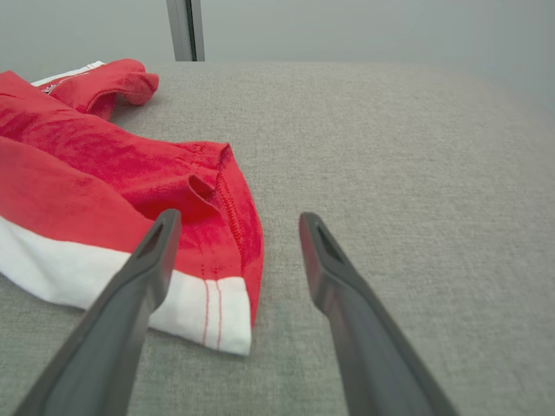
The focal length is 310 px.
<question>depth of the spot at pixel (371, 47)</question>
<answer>Judging by eye, the spot at pixel (371, 47) is 62 centimetres from the camera.</answer>
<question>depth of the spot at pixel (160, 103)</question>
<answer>Judging by eye, the spot at pixel (160, 103) is 25 centimetres from the camera.</answer>
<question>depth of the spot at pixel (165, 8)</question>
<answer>Judging by eye, the spot at pixel (165, 8) is 55 centimetres from the camera.</answer>
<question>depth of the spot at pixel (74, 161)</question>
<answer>Judging by eye, the spot at pixel (74, 161) is 16 centimetres from the camera.</answer>
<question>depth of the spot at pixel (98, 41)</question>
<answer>Judging by eye, the spot at pixel (98, 41) is 57 centimetres from the camera.</answer>
